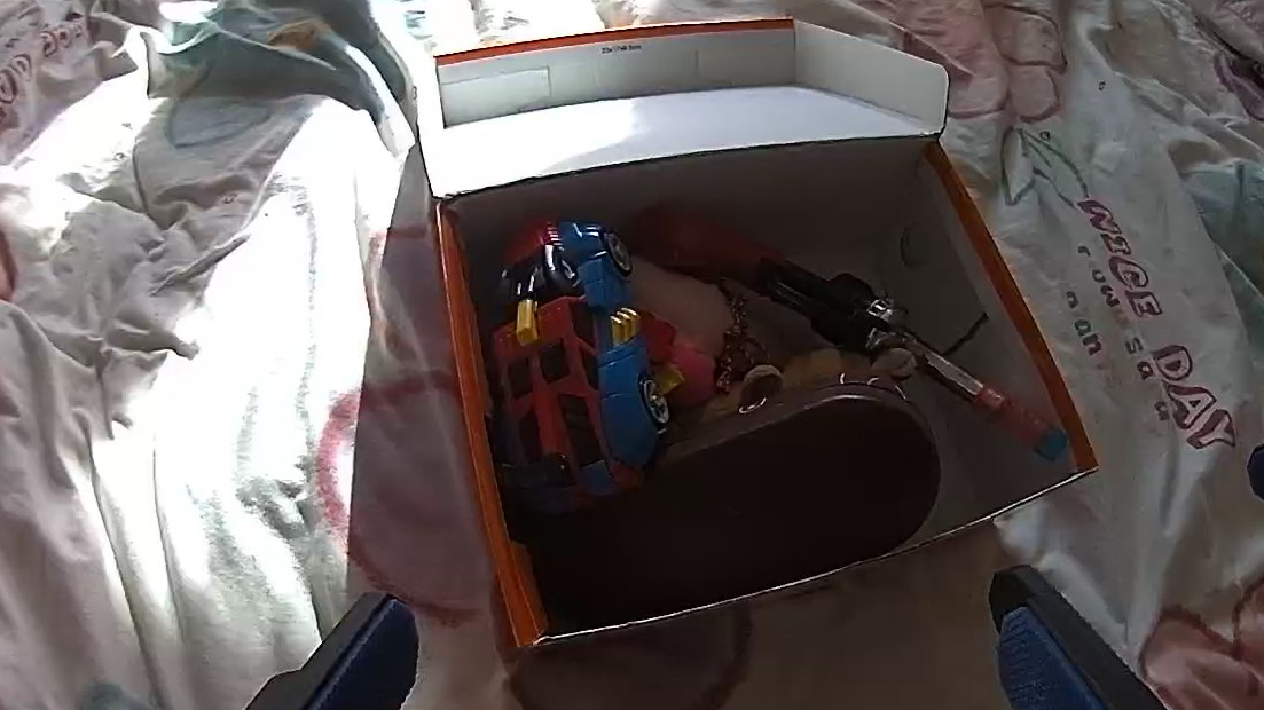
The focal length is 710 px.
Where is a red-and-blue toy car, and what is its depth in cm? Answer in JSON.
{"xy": [581, 399], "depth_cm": 23.0}
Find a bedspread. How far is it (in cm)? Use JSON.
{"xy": [116, 372], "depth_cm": 27.6}
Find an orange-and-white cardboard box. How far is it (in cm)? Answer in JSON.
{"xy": [798, 135], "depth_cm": 29.5}
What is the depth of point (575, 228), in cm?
26.1
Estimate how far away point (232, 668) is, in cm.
23.7
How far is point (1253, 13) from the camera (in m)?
0.571
